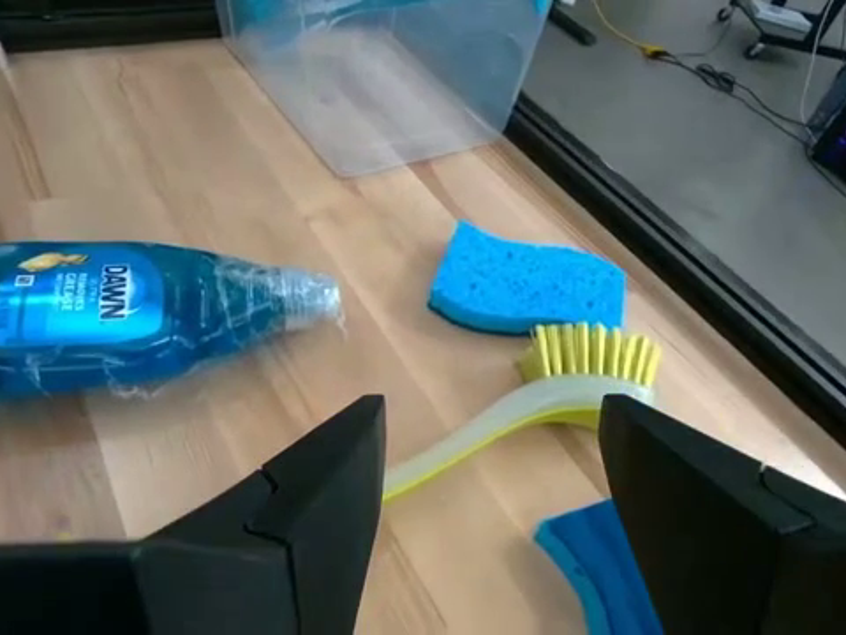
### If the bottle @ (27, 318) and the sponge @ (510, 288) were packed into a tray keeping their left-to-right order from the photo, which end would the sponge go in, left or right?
right

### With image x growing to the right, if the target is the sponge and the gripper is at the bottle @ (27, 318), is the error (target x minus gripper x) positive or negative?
positive

